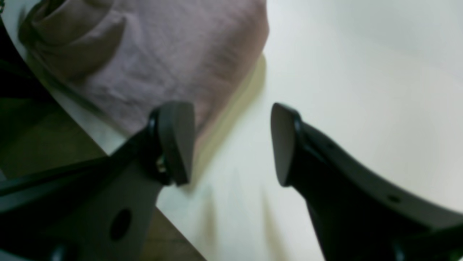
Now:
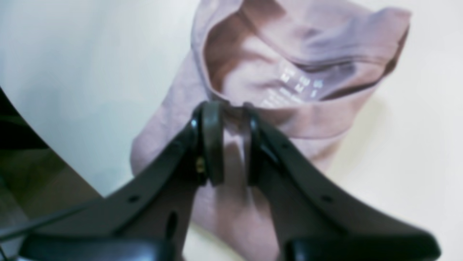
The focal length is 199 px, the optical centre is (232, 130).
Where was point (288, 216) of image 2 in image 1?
on the gripper
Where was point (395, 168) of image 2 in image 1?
[399, 171]
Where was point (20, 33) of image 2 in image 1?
out of view
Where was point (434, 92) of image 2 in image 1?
[448, 110]
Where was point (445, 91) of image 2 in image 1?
[457, 110]
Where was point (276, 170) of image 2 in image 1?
on the gripper
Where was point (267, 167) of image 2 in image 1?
on the gripper
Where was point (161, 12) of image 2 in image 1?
out of view
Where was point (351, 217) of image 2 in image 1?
on the gripper
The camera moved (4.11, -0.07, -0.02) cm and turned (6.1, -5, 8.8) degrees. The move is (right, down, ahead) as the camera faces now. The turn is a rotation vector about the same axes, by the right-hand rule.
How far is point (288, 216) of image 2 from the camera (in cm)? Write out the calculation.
Same point in image 1: it moves with the camera, so can't triangulate
Depth by eye ≈ 7.3 cm
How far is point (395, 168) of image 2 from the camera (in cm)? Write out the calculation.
Same point in image 1: (399, 171)
Lens distortion: small
With the camera's turn undone = (399, 171) rotated by (-6.1, 5, -8.8) degrees = (442, 167)
Shift in x = 442 − 395 = 47 px
Pixels from centre = 442 − 232 = 210 px
Depth = (focal length × move right − pixels from centre × move ahead) / shift = (199 × 4.11 − 210 × (-0.02)) / 47 = (817.89 − (-4.2)) / 47 = 822.09 / 47 = 17.5 cm
